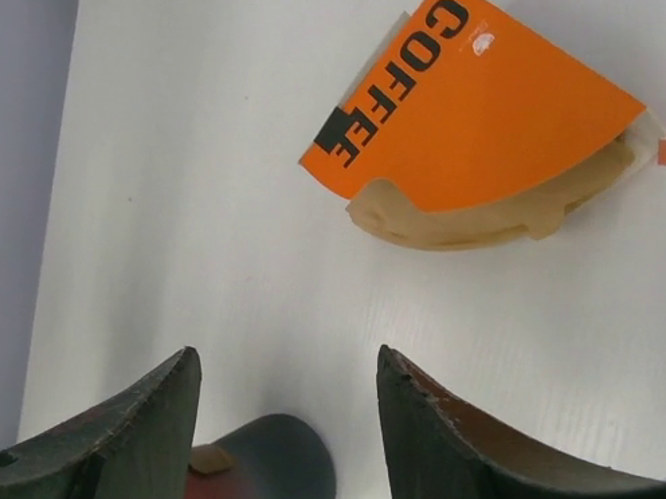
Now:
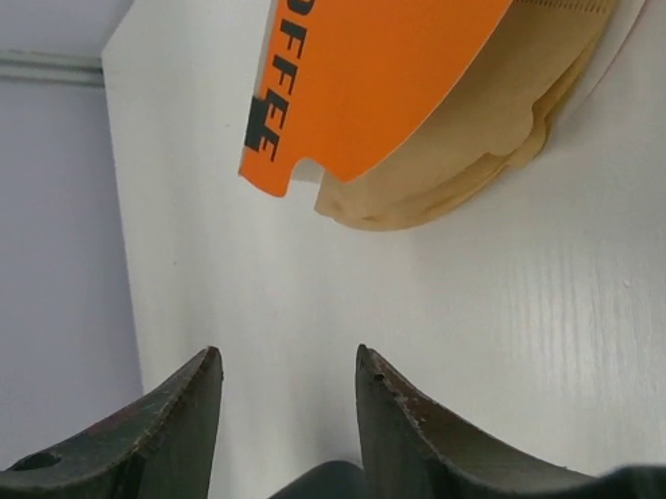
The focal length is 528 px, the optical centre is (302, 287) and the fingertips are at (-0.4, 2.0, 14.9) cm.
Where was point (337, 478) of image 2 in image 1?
[286, 428]
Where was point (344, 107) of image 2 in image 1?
[438, 157]
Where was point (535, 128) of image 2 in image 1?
[560, 220]
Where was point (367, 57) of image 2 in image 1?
[472, 131]
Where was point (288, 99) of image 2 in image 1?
[378, 126]
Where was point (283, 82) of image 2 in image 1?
[377, 111]
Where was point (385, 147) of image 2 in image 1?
[471, 201]
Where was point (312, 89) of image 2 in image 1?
[408, 129]
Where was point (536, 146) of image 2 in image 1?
[552, 230]
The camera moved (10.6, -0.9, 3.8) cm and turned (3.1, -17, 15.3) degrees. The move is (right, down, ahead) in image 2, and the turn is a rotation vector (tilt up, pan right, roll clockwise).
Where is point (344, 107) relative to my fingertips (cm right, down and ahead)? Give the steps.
Same point in image 1: (438, 157)
Lens distortion: small
With the camera's turn undone = (438, 157) rotated by (-3.1, 17, -15.3) degrees = (577, 116)
Shift in x = 577 - 344 = 233 px
Pixels from centre = 577 - 302 = 275 px
Depth = (focal length * move right - pixels from centre * move ahead) / shift = (528 * 10.6 - 275 * 3.8) / 233 = (5596.8 - 1045) / 233 = 4551.8 / 233 = 19.5 cm
Right of the camera = (x - centre x) * depth / focal length = (344 - 302) * 19.5 / 528 = 1.6 cm
Down from the camera = (y - centre y) * depth / focal length = (107 - 287) * 19.5 / 528 = -6.6 cm
Offset = (right, down, depth) - fingertips = (1.6, -6.6, 19.5) - (-0.4, 2.0, 14.9) = (2.0, -8.6, 4.6) cm
Would the fingertips close on that exact spot? no
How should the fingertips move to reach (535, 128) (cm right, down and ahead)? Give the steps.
Same point in image 1: (560, 220)
Lens distortion: small
With the camera's turn undone = (560, 220) rotated by (-3.1, 17, -15.3) degrees = (757, 134)
Shift in x = 757 - 535 = 222 px
Pixels from centre = 757 - 302 = 455 px
Depth = (focal length * move right - pixels from centre * move ahead) / shift = (528 * 10.6 - 455 * 3.8) / 222 = (5596.8 - 1729) / 222 = 3867.8 / 222 = 17.4 cm
Right of the camera = (x - centre x) * depth / focal length = (535 - 302) * 17.4 / 528 = 7.7 cm
Down from the camera = (y - centre y) * depth / focal length = (128 - 287) * 17.4 / 528 = -5.2 cm
Offset = (right, down, depth) - fingertips = (7.7, -5.2, 17.4) - (-0.4, 2.0, 14.9) = (8.1, -7.2, 2.5) cm
Would the fingertips close on that exact spot? no
